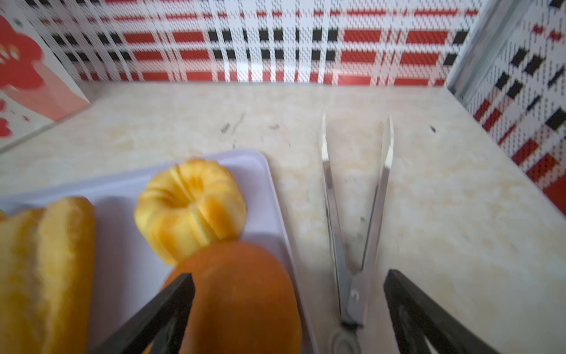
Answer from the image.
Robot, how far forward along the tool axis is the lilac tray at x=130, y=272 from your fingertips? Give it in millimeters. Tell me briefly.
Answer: Looks like 54 millimetres.
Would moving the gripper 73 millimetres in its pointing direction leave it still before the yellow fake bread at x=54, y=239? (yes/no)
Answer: No
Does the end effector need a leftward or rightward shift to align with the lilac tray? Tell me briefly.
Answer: Hmm, left.
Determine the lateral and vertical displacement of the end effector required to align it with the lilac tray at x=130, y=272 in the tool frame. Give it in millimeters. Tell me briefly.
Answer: Go 130 millimetres left and 57 millimetres down.
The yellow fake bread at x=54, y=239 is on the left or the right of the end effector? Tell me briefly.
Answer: From what I can see, left.
